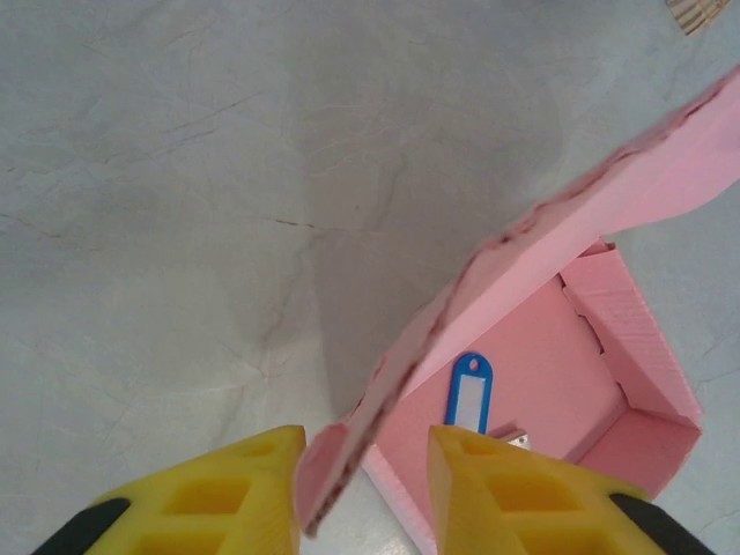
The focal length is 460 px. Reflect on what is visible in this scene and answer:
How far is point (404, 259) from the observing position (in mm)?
224

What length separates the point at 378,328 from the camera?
0.709ft

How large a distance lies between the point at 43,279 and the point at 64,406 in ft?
0.162

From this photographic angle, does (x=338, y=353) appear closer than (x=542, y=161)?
Yes

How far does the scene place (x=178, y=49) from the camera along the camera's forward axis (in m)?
0.199

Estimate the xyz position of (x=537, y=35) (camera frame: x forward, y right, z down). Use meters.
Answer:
(0.268, 0.104, -0.145)

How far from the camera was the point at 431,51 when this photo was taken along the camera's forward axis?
0.242 m

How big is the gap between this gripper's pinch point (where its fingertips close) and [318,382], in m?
0.114

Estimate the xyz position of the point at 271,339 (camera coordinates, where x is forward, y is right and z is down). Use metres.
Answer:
(0.199, -0.040, 0.026)

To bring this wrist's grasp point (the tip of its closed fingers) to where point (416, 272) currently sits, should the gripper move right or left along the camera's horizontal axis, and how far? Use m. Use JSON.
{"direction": "right", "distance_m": 0.026}

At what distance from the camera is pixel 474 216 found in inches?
9.46

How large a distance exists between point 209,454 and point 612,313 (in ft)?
0.725

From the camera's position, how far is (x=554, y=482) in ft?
0.223

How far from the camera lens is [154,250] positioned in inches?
7.37

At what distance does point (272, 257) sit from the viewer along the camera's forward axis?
20.3 centimetres

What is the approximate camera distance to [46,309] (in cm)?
17.3

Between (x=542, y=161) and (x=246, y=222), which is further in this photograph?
(x=542, y=161)

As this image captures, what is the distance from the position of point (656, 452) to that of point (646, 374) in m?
0.040

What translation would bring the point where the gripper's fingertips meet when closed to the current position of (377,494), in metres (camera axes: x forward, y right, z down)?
(0.115, 0.006, 0.064)

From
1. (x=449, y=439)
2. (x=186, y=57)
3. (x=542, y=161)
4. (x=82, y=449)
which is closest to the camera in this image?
(x=449, y=439)

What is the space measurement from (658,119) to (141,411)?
1.127 ft

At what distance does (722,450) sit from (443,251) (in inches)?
8.95

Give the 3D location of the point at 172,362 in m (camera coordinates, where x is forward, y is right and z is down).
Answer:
(0.185, -0.078, 0.034)

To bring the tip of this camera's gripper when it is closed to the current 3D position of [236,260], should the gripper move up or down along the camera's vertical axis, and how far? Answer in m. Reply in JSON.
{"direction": "up", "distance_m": 0.043}

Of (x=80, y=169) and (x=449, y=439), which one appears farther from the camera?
(x=80, y=169)

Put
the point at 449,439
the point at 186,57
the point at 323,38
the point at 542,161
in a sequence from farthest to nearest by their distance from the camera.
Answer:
the point at 542,161, the point at 323,38, the point at 186,57, the point at 449,439

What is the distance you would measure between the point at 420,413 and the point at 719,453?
212mm
